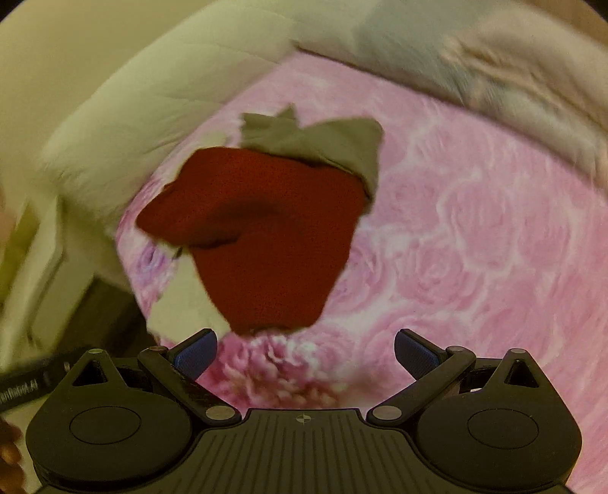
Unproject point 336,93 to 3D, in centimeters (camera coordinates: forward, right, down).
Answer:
(62.7, 7.8, -42.8)

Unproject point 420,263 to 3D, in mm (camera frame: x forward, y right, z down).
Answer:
(398, 169, -1)

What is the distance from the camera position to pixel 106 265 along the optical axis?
756 mm

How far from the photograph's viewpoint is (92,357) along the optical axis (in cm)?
7.9

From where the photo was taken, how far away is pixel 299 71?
734 mm

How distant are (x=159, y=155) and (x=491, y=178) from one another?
0.850 m

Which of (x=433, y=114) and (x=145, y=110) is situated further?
(x=145, y=110)

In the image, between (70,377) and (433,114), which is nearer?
(70,377)

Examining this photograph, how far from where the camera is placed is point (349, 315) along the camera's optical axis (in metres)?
0.399

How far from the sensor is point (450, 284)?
0.371 m

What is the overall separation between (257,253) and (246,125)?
389mm

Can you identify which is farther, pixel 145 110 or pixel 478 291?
pixel 145 110

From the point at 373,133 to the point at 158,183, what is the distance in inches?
22.97

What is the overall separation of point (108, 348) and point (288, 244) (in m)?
1.375

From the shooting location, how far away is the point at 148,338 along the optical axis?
1.210 metres

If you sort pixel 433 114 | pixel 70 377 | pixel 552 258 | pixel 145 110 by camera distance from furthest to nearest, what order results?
pixel 145 110 → pixel 433 114 → pixel 552 258 → pixel 70 377

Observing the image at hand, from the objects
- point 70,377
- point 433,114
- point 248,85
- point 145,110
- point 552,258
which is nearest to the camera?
point 70,377

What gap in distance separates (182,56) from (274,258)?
2.288 ft

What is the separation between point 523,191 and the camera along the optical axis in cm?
38.7

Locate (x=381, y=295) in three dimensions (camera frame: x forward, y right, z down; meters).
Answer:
(0.397, 0.108, 0.043)

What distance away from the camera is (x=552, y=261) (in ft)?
1.087

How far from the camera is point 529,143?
1.358ft

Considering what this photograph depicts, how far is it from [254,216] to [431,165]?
32.3 centimetres
